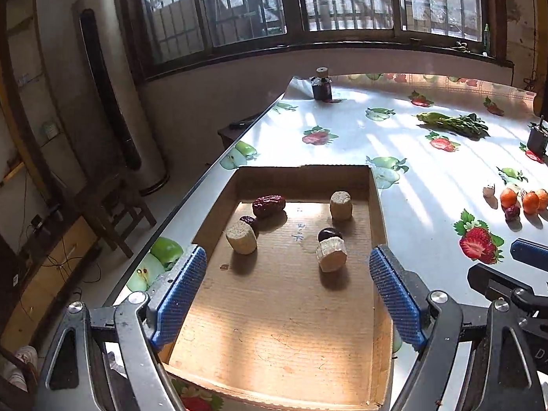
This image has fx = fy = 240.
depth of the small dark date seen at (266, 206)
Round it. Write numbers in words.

Thirty-one centimetres.

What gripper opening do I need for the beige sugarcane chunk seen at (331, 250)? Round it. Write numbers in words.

Three centimetres.

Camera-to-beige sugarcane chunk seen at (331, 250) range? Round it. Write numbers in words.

Twenty-three centimetres.

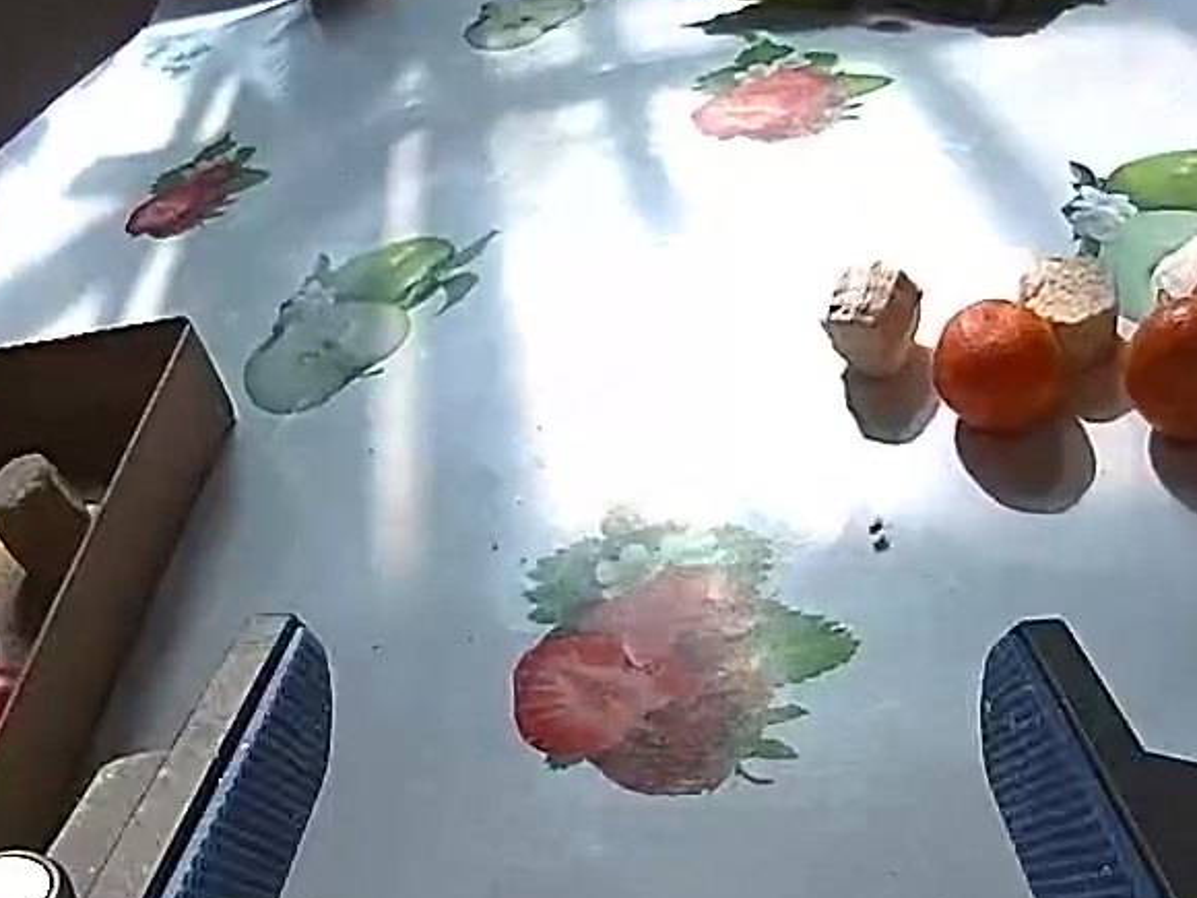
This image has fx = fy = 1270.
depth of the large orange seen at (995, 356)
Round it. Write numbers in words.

Twenty-eight centimetres.

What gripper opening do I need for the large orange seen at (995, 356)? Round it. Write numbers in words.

Three centimetres.

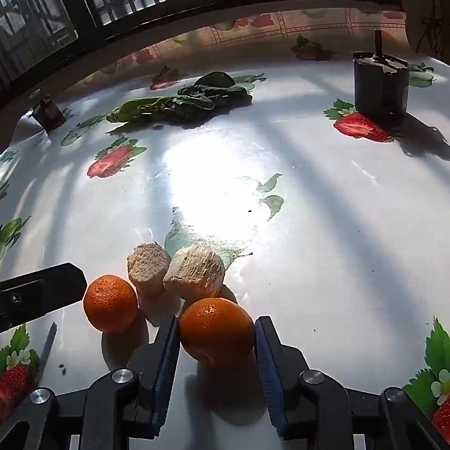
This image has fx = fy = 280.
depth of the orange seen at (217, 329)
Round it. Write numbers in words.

Ten centimetres.

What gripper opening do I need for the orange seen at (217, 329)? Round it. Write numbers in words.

Three centimetres.

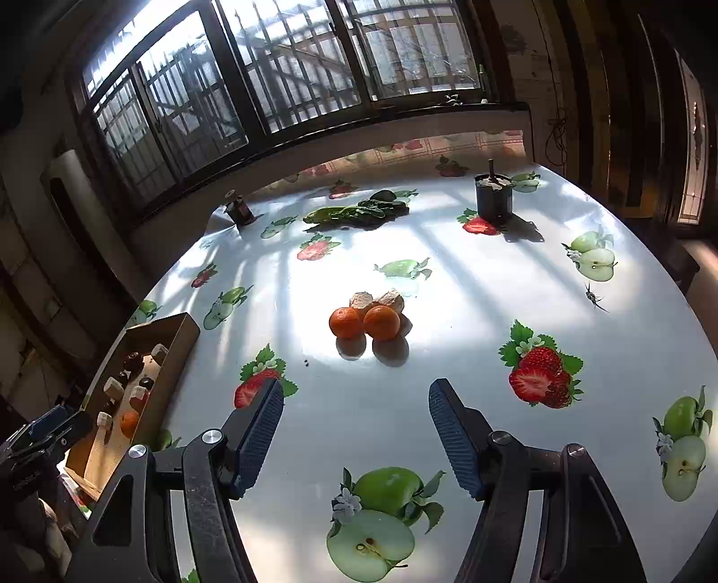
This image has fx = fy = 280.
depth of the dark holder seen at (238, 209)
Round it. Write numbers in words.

Sixty-six centimetres.

